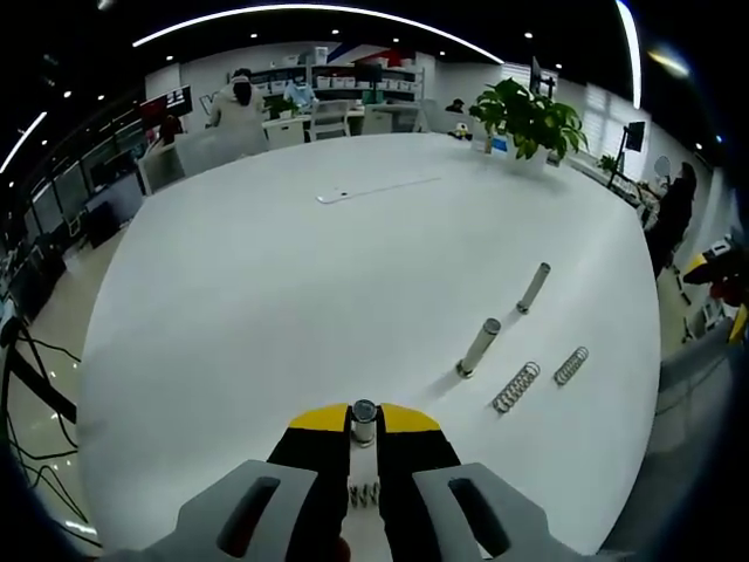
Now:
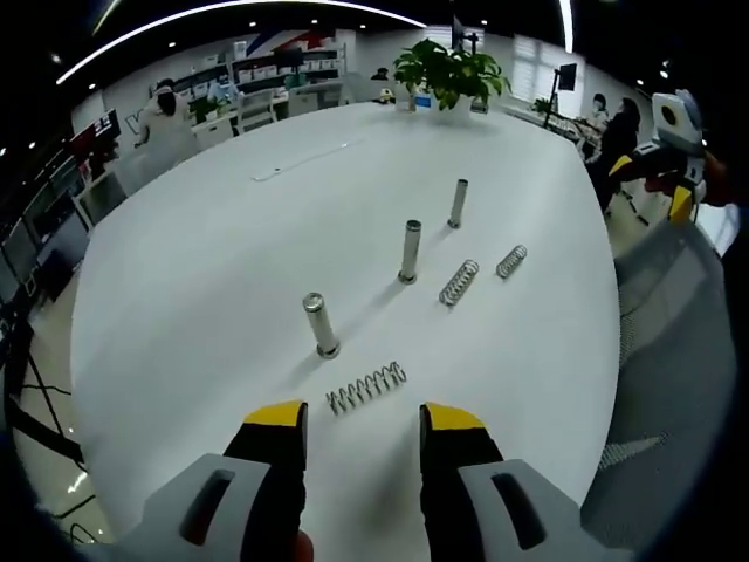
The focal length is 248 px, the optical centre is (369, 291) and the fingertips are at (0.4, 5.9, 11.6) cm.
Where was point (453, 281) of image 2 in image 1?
[511, 385]
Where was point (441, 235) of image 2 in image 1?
[509, 321]
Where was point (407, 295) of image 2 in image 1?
[460, 391]
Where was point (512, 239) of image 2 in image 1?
[574, 335]
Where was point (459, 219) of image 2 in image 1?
[529, 304]
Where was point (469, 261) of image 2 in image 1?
[532, 363]
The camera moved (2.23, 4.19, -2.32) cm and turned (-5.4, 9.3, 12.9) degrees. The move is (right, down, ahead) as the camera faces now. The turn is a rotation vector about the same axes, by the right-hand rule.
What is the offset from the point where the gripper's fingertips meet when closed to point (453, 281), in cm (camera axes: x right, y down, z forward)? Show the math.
Same point in image 1: (511, 385)
Lens distortion: too large to triangulate
Estimated depth: about 20.8 cm
Right of the camera: about 7.4 cm
Down from the camera: about -0.9 cm
Offset = (right, down, depth) - fingertips = (7.4, -0.9, 20.8) - (0.4, 5.9, 11.6) = (7.0, -6.8, 9.2) cm
Between the fingers? no
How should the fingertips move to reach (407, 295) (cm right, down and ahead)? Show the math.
Same point in image 1: (460, 391)
Lens distortion: too large to triangulate
Estimated depth: about 20.7 cm
Right of the camera = (x - centre x) * depth / focal length = (407 - 369) * 20.7 / 248 = 3.2 cm
Down from the camera = (y - centre y) * depth / focal length = (295 - 291) * 20.7 / 248 = 0.3 cm
Offset = (right, down, depth) - fingertips = (3.2, 0.3, 20.7) - (0.4, 5.9, 11.6) = (2.8, -5.6, 9.1) cm
Between the fingers? no
